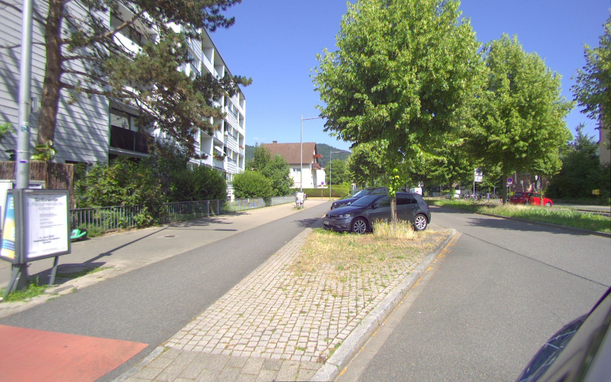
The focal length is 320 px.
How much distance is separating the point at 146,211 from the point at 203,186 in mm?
5839

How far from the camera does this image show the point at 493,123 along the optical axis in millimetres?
17532

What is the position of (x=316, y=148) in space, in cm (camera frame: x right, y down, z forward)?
(343, -847, 7131)

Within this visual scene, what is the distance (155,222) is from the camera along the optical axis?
11.4m

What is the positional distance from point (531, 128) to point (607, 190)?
24.9 m

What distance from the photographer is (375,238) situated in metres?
8.91

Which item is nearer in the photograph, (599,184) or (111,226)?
(111,226)

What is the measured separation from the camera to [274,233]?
10354mm

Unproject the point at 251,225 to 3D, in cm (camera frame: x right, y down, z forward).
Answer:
(-197, 145, 1259)

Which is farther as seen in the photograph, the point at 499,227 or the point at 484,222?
the point at 484,222

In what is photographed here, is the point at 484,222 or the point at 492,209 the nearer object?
the point at 484,222

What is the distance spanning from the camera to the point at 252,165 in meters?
28.5

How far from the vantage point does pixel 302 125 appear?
25.8m

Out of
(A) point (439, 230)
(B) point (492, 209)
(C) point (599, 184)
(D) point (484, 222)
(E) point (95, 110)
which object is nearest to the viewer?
(A) point (439, 230)

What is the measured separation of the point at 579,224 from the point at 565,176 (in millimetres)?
32680

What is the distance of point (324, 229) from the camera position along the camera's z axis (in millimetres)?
11421

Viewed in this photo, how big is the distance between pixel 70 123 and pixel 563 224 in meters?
21.0

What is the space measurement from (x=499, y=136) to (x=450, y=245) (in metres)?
11.5

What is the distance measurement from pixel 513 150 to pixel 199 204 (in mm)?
19323

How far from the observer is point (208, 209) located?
52.2 ft

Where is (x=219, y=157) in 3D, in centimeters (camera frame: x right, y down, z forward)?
(-794, -277, 3052)

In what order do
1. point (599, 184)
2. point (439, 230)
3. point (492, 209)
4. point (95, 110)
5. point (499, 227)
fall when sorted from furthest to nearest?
point (599, 184)
point (492, 209)
point (95, 110)
point (499, 227)
point (439, 230)

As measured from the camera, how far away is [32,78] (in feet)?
14.1
